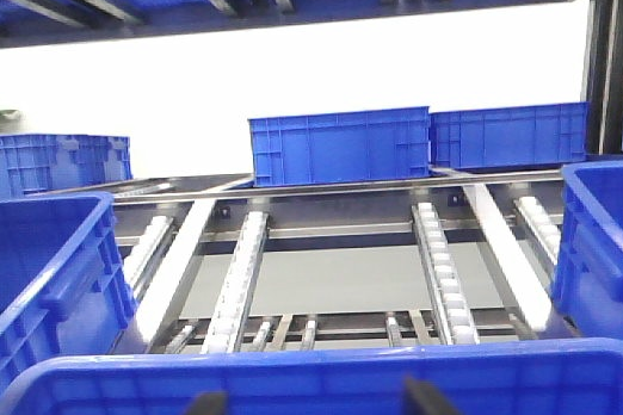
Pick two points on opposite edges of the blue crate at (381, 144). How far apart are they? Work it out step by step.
Physical size ≈ 38.8 cm
Opposite edges: (253, 154), (426, 141)
Apparent size = √((426 − 253)² + (154 − 141)²) = 173 px
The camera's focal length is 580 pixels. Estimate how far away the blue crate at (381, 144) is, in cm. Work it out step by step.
Depth = focal length × physical size / apparent size = 580 × 38.8 / 173 = 130.1 cm
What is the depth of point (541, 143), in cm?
153.3
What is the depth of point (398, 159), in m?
1.307
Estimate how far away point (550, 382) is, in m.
0.397
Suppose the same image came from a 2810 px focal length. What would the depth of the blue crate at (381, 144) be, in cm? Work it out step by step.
Depth = focal length × physical size / apparent size = 2810 × 38.8 / 173 = 630.2 cm
